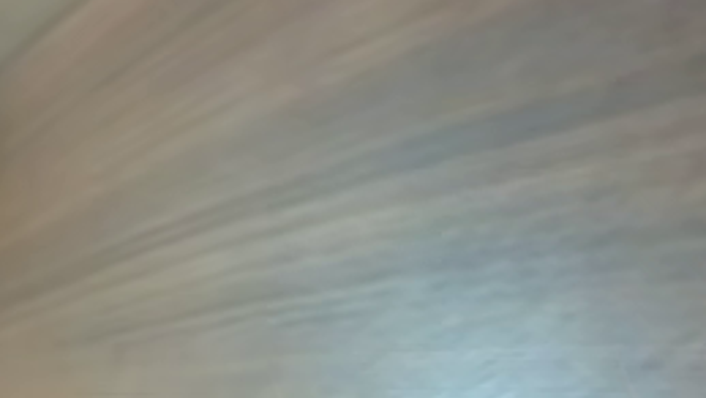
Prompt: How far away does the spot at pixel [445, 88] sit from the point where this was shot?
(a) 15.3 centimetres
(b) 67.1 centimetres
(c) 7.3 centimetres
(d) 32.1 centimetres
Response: (d)

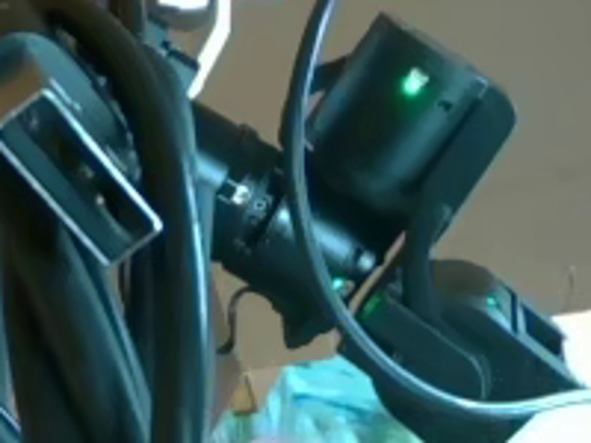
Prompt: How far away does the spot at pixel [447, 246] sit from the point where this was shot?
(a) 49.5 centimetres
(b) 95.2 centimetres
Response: (b)

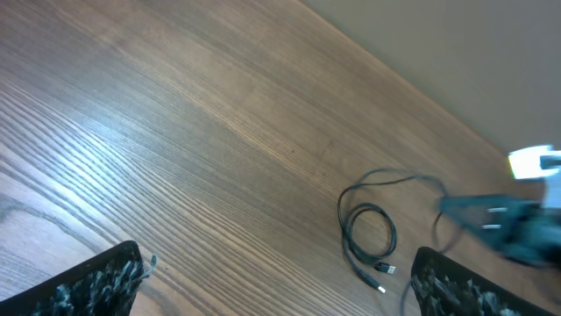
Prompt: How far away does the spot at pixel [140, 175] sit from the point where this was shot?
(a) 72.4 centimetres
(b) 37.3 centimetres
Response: (b)

